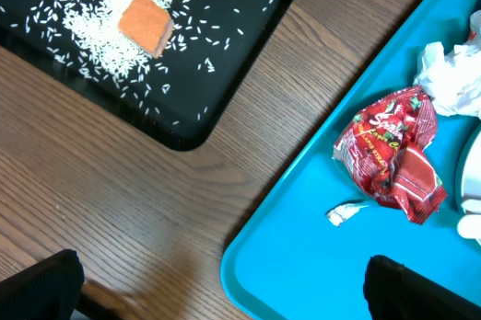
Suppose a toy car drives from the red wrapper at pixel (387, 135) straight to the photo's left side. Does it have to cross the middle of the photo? yes
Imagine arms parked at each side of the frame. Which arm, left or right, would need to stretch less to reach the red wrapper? right
